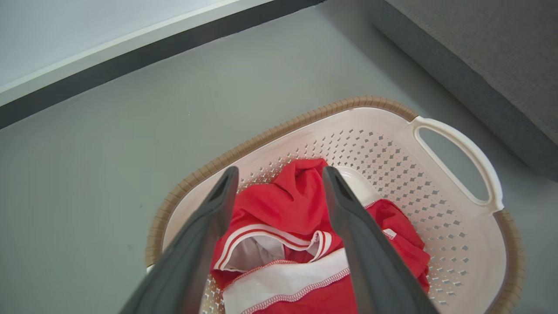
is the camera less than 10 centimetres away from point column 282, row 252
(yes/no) no
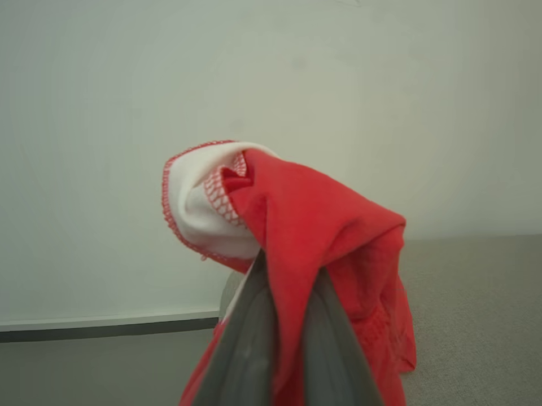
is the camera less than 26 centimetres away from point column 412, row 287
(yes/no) no
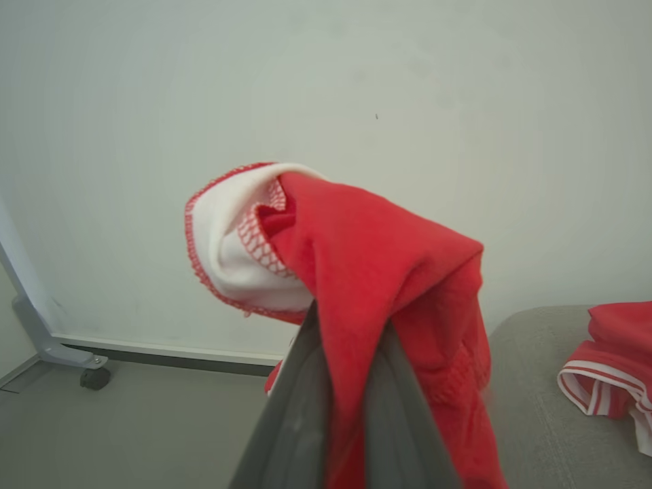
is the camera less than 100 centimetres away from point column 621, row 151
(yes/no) yes
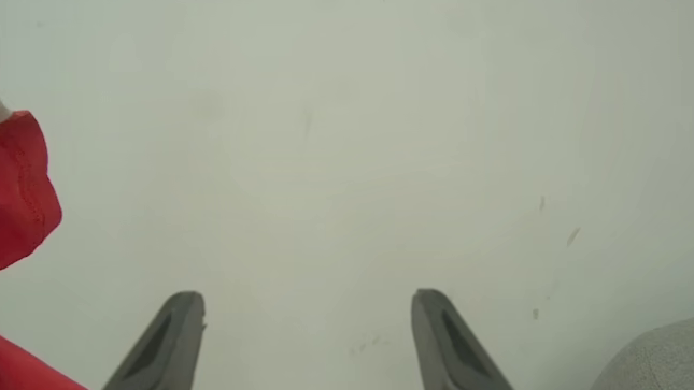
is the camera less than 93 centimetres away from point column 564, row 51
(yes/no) yes
